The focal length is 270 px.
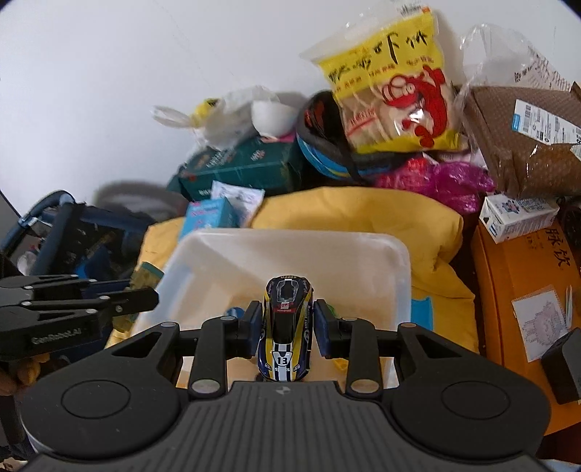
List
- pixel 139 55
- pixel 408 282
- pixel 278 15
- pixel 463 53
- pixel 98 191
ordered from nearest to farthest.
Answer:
pixel 408 282, pixel 463 53, pixel 278 15, pixel 139 55, pixel 98 191

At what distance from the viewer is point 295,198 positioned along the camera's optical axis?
47.8 centimetres

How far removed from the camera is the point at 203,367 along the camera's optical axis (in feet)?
0.210

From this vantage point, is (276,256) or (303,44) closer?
(276,256)

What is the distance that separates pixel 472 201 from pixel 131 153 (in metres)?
0.963

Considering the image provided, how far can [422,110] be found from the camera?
336 millimetres

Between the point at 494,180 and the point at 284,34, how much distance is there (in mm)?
475

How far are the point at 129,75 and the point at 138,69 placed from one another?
0.041 m

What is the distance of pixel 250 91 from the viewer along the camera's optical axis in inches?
18.85

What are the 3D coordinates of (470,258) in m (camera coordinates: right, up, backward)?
(0.287, -0.022, -0.362)

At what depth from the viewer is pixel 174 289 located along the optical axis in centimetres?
31.6

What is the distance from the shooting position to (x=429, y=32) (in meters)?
0.295

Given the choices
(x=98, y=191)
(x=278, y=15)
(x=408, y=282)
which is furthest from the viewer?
(x=98, y=191)

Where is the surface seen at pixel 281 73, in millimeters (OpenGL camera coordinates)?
(-19, 379, -512)

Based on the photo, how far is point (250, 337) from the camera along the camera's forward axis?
0.307 feet

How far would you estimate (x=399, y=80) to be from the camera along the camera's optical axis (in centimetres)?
34.3

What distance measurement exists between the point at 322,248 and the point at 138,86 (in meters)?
0.694

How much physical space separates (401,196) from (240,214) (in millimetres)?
295

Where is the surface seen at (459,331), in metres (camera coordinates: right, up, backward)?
(0.220, -0.112, -0.288)

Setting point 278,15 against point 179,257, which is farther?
point 278,15

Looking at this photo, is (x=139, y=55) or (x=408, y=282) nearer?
(x=408, y=282)

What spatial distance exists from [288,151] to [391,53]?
0.271m

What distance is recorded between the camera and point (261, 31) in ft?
1.423
